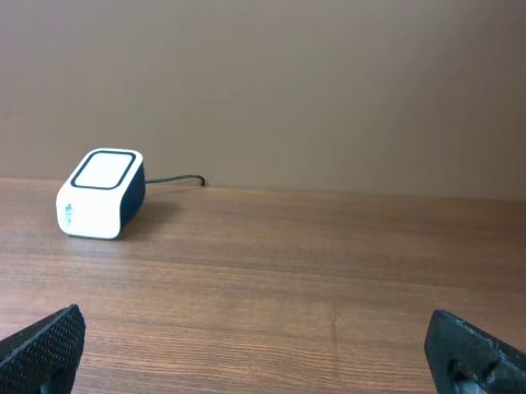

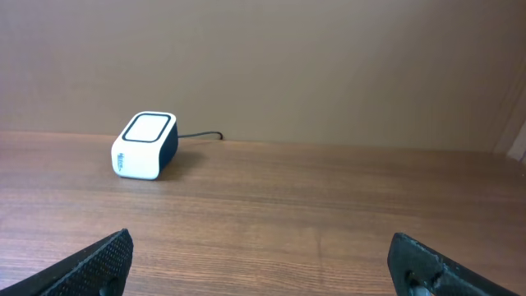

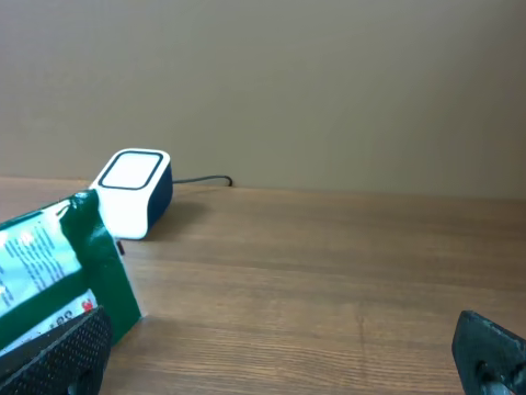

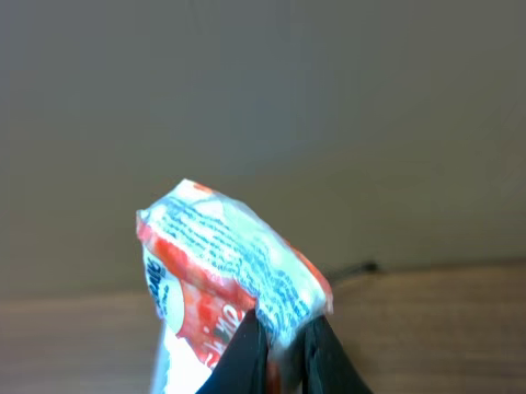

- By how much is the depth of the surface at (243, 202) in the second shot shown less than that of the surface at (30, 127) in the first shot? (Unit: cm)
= 18.1
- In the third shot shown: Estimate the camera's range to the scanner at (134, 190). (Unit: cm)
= 47.5
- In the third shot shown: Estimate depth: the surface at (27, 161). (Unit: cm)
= 66.7
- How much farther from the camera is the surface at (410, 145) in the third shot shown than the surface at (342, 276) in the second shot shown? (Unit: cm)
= 28.1
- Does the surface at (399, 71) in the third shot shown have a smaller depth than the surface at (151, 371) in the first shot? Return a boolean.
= False
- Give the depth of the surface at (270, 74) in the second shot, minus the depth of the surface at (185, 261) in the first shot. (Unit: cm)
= 13.9
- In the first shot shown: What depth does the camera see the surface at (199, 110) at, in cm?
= 58.3
